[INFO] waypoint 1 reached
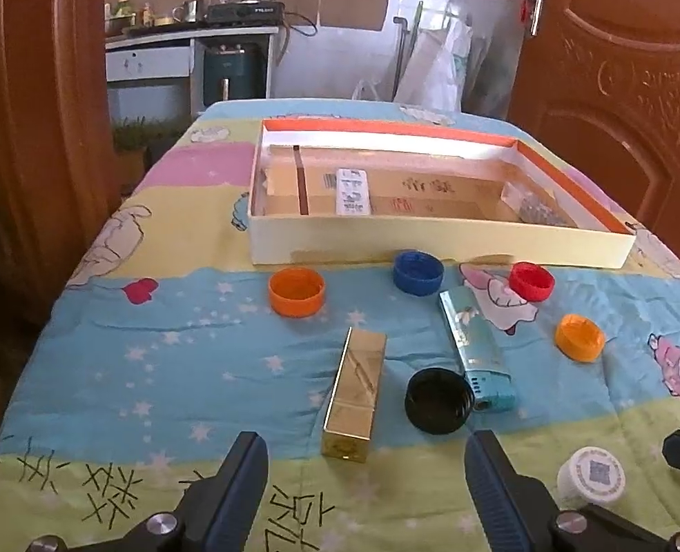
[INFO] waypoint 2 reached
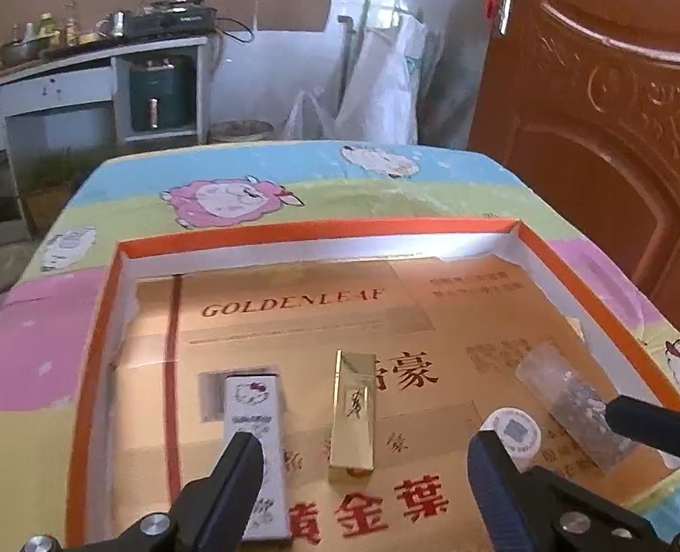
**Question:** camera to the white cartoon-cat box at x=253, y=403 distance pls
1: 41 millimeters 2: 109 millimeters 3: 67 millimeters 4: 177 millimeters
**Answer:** 4

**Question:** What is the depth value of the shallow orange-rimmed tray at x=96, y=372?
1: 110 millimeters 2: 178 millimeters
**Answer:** 2

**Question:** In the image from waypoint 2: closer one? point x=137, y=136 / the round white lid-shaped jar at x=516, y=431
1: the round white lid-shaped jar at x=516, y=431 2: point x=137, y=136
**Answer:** 1

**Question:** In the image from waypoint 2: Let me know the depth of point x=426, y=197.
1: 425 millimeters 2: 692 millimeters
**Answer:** 1

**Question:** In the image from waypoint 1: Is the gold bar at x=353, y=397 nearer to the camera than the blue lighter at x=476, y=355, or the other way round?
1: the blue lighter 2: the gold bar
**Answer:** 2

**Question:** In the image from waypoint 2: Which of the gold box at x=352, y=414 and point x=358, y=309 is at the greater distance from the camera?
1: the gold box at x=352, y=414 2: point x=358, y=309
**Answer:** 2

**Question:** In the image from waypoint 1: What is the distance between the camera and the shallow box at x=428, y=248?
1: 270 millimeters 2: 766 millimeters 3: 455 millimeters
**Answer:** 1

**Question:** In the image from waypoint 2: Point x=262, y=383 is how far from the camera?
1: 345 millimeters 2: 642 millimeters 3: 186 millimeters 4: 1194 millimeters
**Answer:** 3

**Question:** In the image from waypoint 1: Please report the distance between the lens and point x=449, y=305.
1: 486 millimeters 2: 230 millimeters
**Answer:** 2

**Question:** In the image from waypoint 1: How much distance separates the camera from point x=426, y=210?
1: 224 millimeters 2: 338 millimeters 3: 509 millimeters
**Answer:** 2

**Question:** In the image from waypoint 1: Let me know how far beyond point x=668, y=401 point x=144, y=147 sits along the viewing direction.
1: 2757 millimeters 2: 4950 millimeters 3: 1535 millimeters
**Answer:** 3

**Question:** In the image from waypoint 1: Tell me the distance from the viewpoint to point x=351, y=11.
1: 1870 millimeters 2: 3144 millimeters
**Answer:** 1

